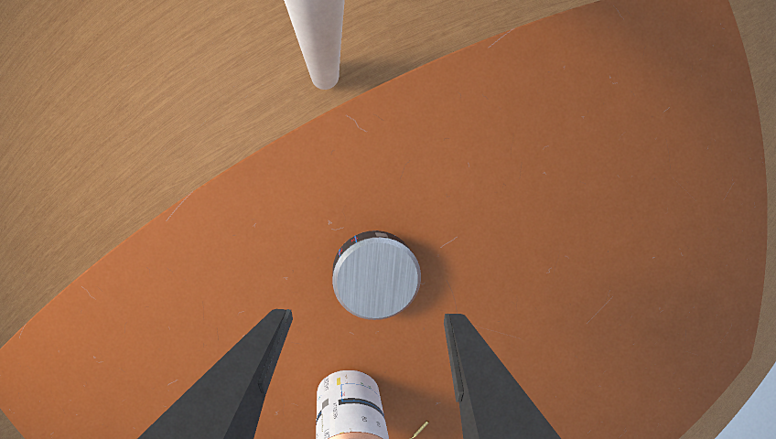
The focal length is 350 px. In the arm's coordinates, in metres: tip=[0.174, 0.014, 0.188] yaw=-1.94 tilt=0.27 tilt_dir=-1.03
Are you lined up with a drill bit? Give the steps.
Drill bit: at (420, 429)
Spot straight below the gripper: (347, 213)
Error right in the picture ~ 0.088 m
Error up in the picture ~ -0.294 m
Picture right, in the arm's axes = (cos(yaw), sin(yaw)) = (cos(-1.94), sin(-1.94)) = (-0.361, -0.933)
Picture up, in the arm's axes = (-sin(yaw), cos(yaw)) = (0.933, -0.361)
Move = error right * picture right + error up * picture up = 0.088 * (-0.361, -0.933) + (-0.294) * (0.933, -0.361) = (-0.306, 0.024) m
New position = tip + move = (0.174, 0.014) + (-0.306, 0.024) = (-0.132, 0.038) m
Distance to move = sqrt((-0.306)**2 + 0.024**2) = 0.307 m
Lined up (within 0.02 m)? 0.307 >= 0.02, so no
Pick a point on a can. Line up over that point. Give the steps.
Can: at (375, 275)
Spot straight below the gripper: (347, 213)
Error right in the picture ~ 0.024 m
Error up in the picture ~ -0.053 m
Picture right, in the arm's axes = (cos(yaw), sin(yaw)) = (cos(-1.94), sin(-1.94)) = (-0.361, -0.933)
Picture up, in the arm's axes = (-sin(yaw), cos(yaw)) = (0.933, -0.361)
Move = error right * picture right + error up * picture up = 0.024 * (-0.361, -0.933) + (-0.053) * (0.933, -0.361) = (-0.058, -0.003) m
New position = tip + move = (0.174, 0.014) + (-0.058, -0.003) = (0.116, 0.011) m
Distance to move = sqrt((-0.058)**2 + (-0.003)**2) = 0.058 m
Lined up before the move (within 0.02 m)? 0.058 >= 0.02, so no
